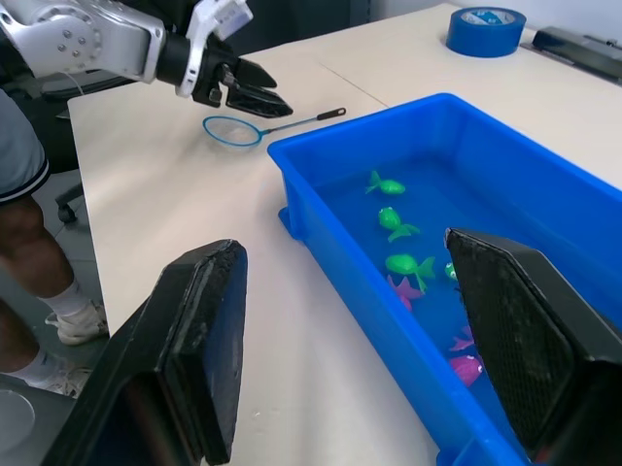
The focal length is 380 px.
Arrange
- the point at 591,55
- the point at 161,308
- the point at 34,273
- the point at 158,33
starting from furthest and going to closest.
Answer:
the point at 34,273 → the point at 591,55 → the point at 158,33 → the point at 161,308

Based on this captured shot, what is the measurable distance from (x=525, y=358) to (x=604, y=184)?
0.277 m

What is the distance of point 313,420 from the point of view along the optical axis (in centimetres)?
23.8

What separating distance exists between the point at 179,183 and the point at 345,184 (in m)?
0.186

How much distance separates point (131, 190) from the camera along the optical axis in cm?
42.2

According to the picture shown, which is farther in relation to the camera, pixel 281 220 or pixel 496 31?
pixel 496 31

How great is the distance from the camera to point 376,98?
548 mm

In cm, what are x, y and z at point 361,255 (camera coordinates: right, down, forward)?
(3.3, 1.7, 24.0)

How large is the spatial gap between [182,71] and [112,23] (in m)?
0.068

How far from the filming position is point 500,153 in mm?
340

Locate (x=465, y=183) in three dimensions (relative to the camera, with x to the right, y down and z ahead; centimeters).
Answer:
(15.4, -4.4, 37.7)

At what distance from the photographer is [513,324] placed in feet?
0.224

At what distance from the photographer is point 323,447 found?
227 millimetres

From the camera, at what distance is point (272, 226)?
1.198ft

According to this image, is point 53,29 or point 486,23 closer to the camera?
point 53,29

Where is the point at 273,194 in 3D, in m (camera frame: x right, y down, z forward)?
(-0.036, -0.035, 0.399)

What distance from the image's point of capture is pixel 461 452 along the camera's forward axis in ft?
0.625

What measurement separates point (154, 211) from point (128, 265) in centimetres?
7.3

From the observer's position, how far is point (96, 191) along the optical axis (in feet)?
1.388

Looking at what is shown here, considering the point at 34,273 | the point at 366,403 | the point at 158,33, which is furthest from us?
the point at 34,273

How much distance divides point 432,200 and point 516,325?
0.309 m

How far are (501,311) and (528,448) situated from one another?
0.078ft
